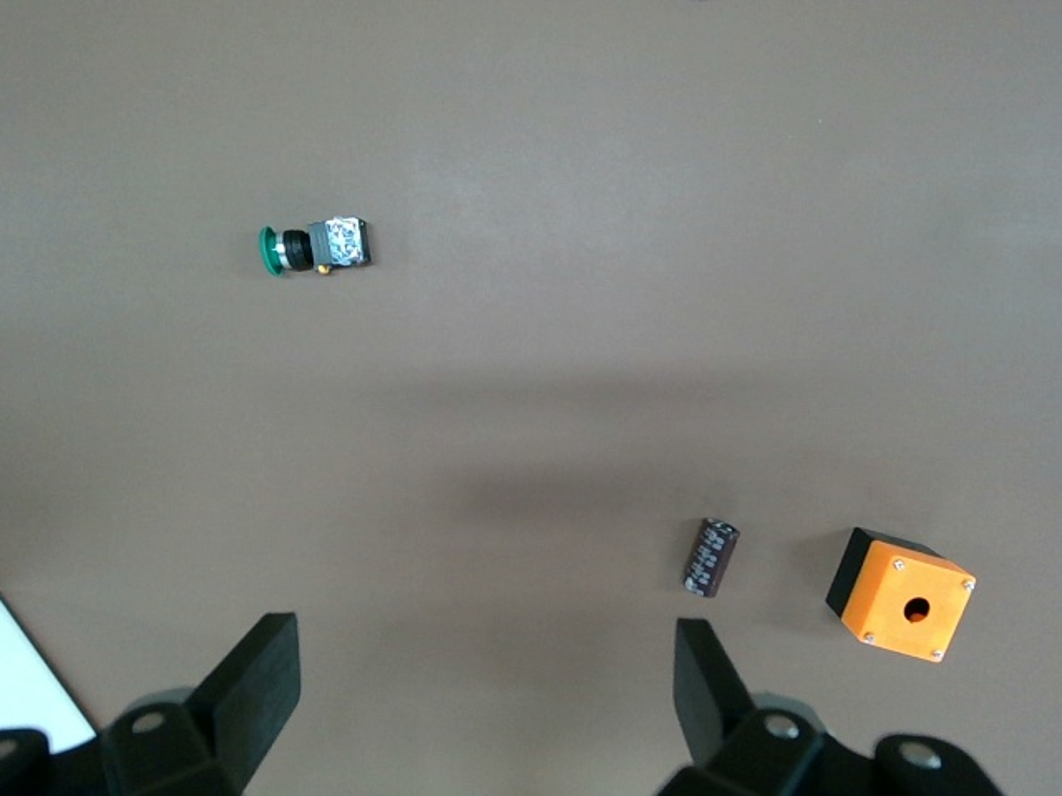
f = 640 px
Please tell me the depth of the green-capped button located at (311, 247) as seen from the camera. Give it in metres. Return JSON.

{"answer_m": 0.499}

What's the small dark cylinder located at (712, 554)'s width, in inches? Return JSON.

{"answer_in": 1.3}

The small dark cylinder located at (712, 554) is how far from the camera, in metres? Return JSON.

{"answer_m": 0.538}

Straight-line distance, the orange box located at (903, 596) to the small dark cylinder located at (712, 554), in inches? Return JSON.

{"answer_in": 5.9}

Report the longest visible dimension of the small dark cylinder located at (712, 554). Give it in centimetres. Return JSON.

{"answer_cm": 6.5}

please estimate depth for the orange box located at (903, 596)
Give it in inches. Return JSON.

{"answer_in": 19.9}

